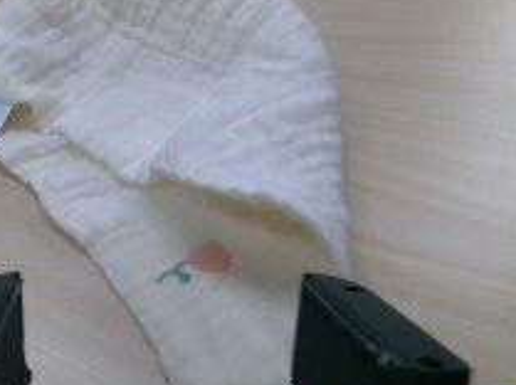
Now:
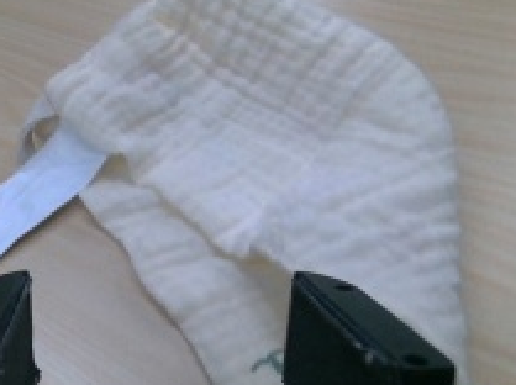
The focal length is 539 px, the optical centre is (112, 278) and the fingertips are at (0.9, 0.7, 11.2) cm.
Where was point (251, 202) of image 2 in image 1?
[153, 138]
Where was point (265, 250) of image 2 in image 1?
[164, 171]
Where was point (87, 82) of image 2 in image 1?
out of view
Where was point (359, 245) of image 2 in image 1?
[247, 151]
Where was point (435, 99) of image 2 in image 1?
[313, 31]
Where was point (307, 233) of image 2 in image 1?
[199, 145]
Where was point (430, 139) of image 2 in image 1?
[310, 63]
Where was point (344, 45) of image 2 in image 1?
out of view
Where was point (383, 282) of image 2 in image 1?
[270, 179]
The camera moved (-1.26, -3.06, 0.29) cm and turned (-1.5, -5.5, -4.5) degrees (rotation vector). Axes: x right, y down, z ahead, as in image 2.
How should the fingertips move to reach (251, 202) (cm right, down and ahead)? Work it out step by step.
In image 1: (153, 138)
Lens distortion: small
With the camera's turn undone = (153, 138) rotated by (1.5, 5.5, 4.5) degrees = (218, 127)
Disparity in y = 127 - 202 = -75 px
Pixels from centre = 127 - 278 = -151 px
Depth = (focal length * move down - pixels from centre * move ahead) / disparity = (539 * (-3.06) - (-151) * 0.29) / (-75) = (-1649.34 - (-43.79)) / (-75) = -1605.55 / (-75) = 21.4 cm
Right of the camera = (x - centre x) * depth / focal length = (251 - 112) * 21.4 / 539 = 5.5 cm
Down from the camera = (y - centre y) * depth / focal length = (202 - 278) * 21.4 / 539 = -3.0 cm
Offset = (right, down, depth) - fingertips = (5.5, -3.0, 21.4) - (0.9, 0.7, 11.2) = (4.6, -3.7, 10.2) cm
Is that point where the fingertips would close? no
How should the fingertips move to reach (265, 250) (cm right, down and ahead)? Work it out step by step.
In image 1: (164, 171)
Lens distortion: small
With the camera's turn undone = (164, 171) rotated by (1.5, 5.5, 4.5) degrees = (226, 161)
Disparity in y = 161 - 250 = -89 px
Pixels from centre = 161 - 278 = -117 px
Depth = (focal length * move down - pixels from centre * move ahead) / disparity = (539 * (-3.06) - (-117) * 0.29) / (-89) = (-1649.34 - (-33.93)) / (-89) = -1615.41 / (-89) = 18.2 cm
Right of the camera = (x - centre x) * depth / focal length = (265 - 112) * 18.2 / 539 = 5.2 cm
Down from the camera = (y - centre y) * depth / focal length = (250 - 278) * 18.2 / 539 = -0.9 cm
Offset = (right, down, depth) - fingertips = (5.2, -0.9, 18.2) - (0.9, 0.7, 11.2) = (4.3, -1.6, 7.0) cm
Is that point where the fingertips would close? no
